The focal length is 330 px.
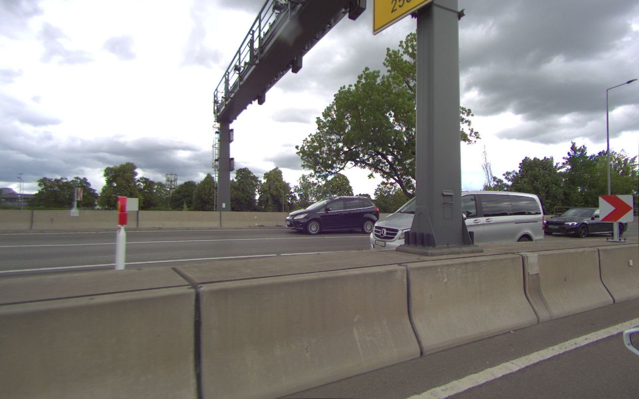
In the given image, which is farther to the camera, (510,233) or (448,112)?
(510,233)

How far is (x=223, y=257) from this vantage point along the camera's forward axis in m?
7.98

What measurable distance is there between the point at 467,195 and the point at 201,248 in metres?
7.30

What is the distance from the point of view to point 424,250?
13.3 feet

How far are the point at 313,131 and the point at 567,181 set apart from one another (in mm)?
25396

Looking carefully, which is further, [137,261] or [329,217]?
[329,217]

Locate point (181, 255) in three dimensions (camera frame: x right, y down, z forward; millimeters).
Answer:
(-3407, 1253, 7931)

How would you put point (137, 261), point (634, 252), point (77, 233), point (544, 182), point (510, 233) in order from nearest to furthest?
point (634, 252) < point (137, 261) < point (510, 233) < point (77, 233) < point (544, 182)

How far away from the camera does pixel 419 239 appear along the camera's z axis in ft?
14.0

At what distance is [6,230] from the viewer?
11.7 meters

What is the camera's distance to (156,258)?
7.56 metres

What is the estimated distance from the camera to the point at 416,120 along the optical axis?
4399 mm

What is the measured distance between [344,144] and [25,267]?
2459 centimetres

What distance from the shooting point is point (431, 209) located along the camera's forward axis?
4.25 meters

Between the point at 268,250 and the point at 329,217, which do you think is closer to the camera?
the point at 268,250

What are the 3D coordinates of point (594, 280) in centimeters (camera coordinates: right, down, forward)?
(432, 119, 518)

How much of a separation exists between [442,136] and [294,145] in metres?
25.3

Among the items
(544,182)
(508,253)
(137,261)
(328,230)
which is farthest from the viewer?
(544,182)

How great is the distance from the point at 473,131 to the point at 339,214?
16.3 m

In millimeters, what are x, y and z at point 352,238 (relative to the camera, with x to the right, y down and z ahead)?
(1118, 1296, 11952)

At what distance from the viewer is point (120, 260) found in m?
7.16

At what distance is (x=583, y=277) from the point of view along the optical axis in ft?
16.6

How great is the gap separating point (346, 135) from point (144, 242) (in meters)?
21.3
